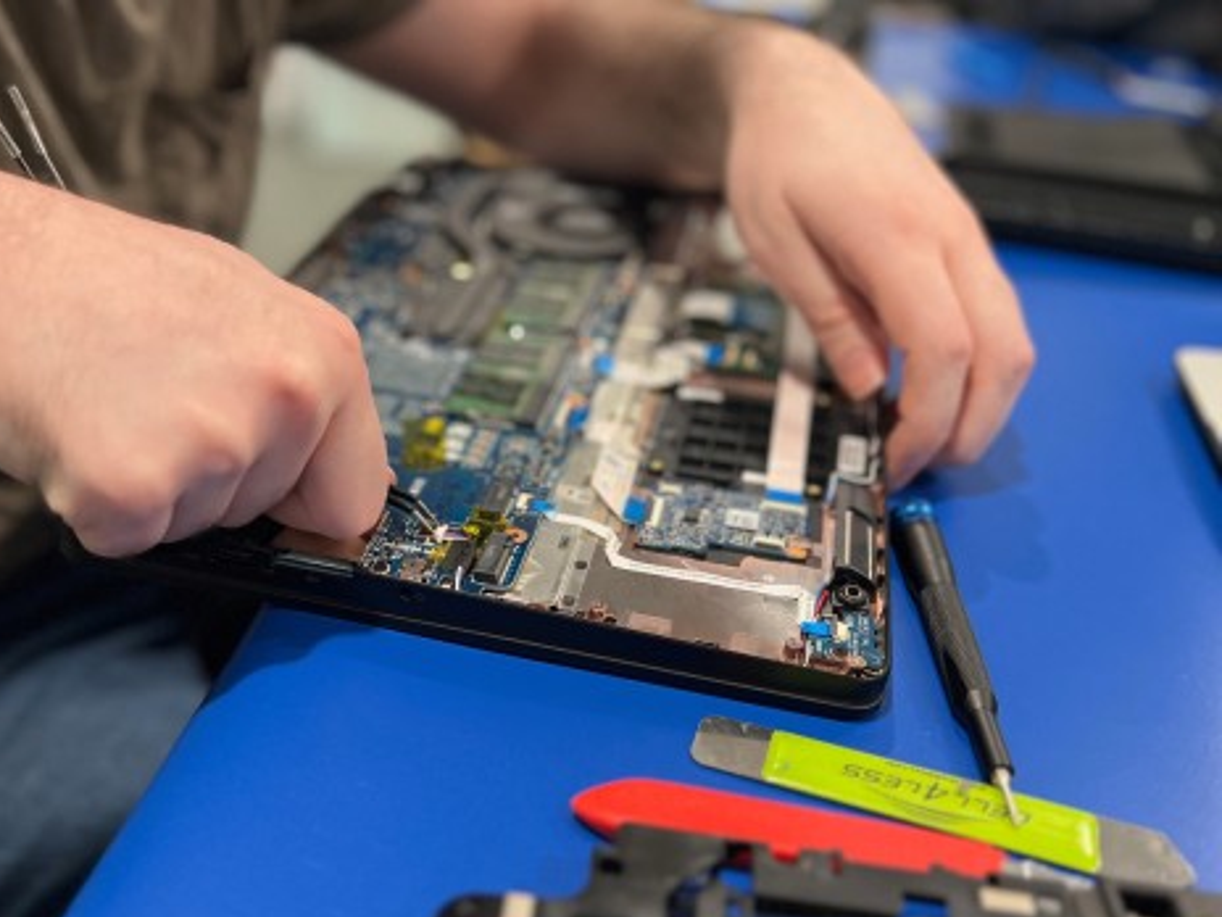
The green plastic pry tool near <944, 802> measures 18 millimeters across.
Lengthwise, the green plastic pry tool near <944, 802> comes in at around 173 millimeters.
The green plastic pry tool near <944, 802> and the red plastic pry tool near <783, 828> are 60 millimeters apart.
